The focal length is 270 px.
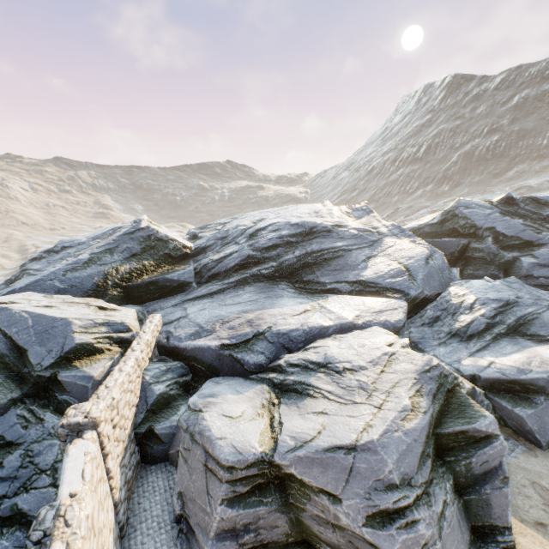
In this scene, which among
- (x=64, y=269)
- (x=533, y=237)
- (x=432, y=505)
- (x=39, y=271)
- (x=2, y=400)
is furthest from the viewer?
(x=533, y=237)

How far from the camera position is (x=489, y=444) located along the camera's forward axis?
5688mm

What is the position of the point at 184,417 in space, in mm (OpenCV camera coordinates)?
(-2366, 3734, 7176)

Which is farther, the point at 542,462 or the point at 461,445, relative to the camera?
the point at 542,462

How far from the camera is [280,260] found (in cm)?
1431

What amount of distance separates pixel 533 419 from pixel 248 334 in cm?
886

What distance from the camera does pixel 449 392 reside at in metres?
6.79

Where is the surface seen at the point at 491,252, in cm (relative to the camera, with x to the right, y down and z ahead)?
(1257, -127, 1593)

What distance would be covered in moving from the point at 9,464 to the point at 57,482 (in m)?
1.21

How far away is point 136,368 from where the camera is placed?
831 cm

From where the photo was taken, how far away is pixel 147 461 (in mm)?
8016

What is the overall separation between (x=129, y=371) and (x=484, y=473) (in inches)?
346

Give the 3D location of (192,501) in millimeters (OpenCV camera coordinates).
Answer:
(-1803, 4995, 6043)

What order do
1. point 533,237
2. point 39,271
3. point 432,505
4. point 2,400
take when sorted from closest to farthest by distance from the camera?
point 432,505 → point 2,400 → point 39,271 → point 533,237

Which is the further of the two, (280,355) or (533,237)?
(533,237)

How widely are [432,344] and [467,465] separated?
6053mm

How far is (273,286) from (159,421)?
24.0 ft

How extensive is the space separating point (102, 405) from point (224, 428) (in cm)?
268

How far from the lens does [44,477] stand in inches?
255

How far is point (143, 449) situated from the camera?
796cm

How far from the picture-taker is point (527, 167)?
61.2 metres

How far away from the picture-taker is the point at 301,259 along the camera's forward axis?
47.3 feet
